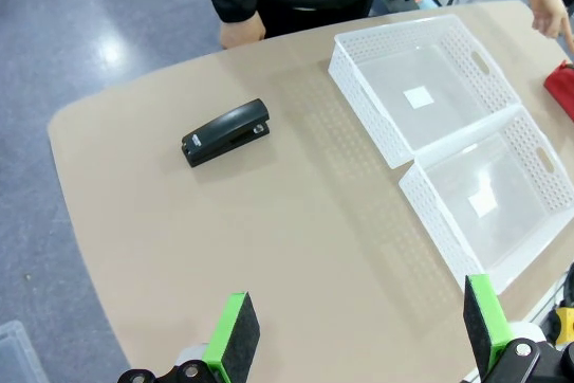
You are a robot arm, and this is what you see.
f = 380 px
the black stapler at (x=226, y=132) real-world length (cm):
11.7
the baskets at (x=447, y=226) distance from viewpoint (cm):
48.6
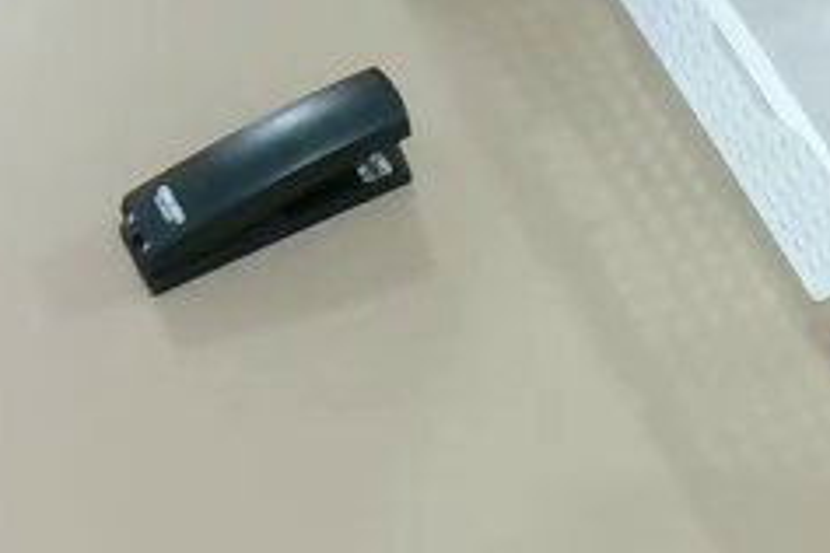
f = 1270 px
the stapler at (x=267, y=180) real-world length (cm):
11.9
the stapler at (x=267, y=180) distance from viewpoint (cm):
46.1
